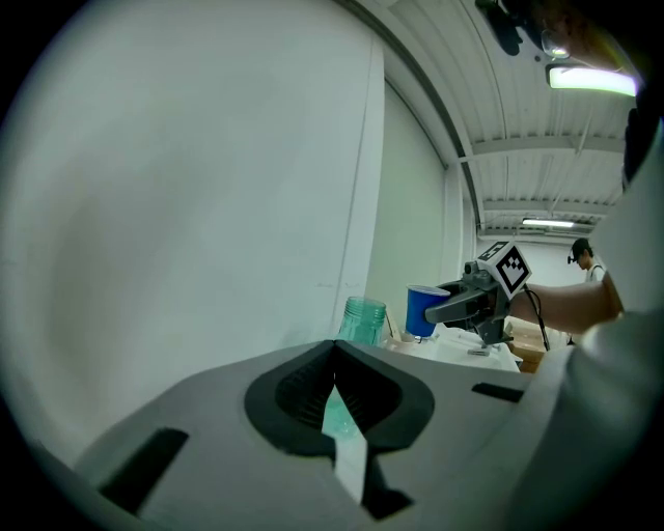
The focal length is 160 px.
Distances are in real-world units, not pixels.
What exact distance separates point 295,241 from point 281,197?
0.079m

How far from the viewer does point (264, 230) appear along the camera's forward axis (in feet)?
0.777

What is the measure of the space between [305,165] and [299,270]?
20.2 centimetres

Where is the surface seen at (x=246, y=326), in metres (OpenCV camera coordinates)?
(-0.139, 0.101, 0.227)

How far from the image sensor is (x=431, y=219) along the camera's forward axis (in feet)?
3.897

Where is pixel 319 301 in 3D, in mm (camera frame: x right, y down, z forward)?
(-26, 76, 314)

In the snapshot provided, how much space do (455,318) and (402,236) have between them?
0.723m

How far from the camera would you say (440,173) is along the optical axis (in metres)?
1.454

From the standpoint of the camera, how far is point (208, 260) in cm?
18.8

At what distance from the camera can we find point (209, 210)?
0.182 m

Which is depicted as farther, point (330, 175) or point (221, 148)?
point (330, 175)

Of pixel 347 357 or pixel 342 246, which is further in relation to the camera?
pixel 342 246

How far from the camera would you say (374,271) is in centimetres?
66.3

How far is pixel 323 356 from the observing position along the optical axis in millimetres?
93

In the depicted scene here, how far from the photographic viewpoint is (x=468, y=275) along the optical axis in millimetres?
218

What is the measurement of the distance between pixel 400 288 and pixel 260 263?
2.703 ft

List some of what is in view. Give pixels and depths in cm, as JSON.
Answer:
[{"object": "jar", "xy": [361, 319], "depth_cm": 21.0}, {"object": "cup", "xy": [420, 308], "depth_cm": 21.2}]

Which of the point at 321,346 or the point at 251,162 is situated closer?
the point at 321,346
